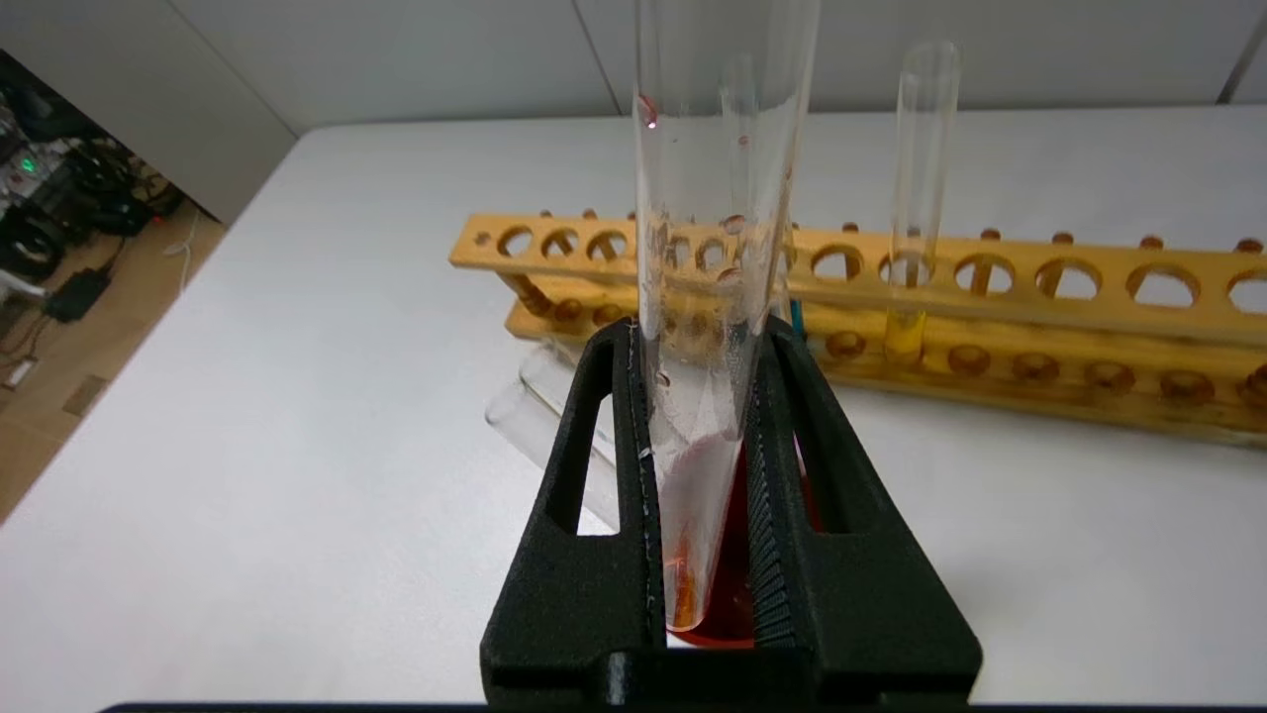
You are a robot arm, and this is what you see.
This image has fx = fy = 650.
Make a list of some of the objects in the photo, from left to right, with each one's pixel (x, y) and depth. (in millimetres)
1. black power adapter: [77, 294], 2137 mm
2. wooden test tube rack: [1151, 336], 299 mm

